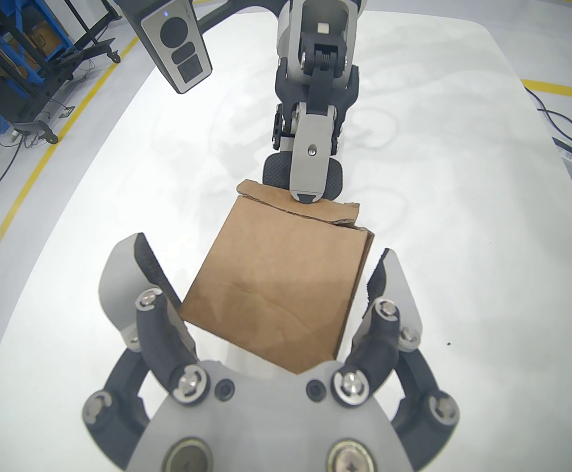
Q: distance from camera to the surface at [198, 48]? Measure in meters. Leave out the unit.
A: 0.136
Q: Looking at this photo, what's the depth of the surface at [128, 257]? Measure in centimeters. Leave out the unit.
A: 8.6
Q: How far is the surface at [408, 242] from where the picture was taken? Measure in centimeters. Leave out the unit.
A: 19.3
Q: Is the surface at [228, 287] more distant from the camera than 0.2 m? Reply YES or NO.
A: NO.
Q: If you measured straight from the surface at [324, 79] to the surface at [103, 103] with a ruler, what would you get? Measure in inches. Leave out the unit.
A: 83.6
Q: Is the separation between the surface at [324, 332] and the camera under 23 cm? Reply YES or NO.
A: YES.
